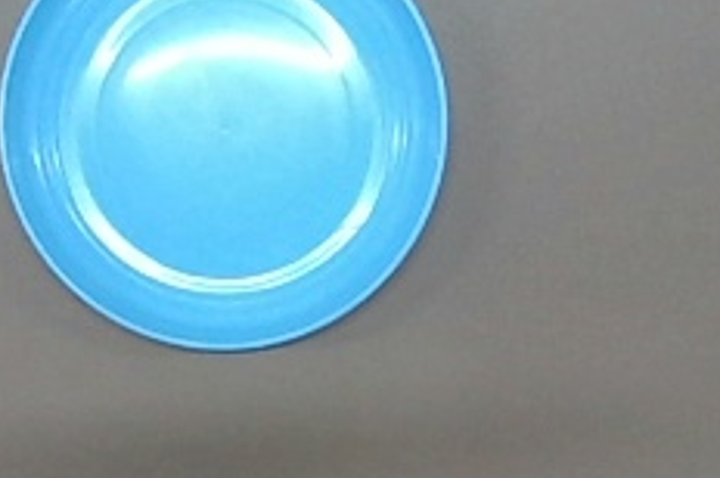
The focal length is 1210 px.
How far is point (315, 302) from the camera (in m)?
0.546
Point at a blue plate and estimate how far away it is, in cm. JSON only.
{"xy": [228, 119], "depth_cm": 54.7}
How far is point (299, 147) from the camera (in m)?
0.549
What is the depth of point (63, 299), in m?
0.562
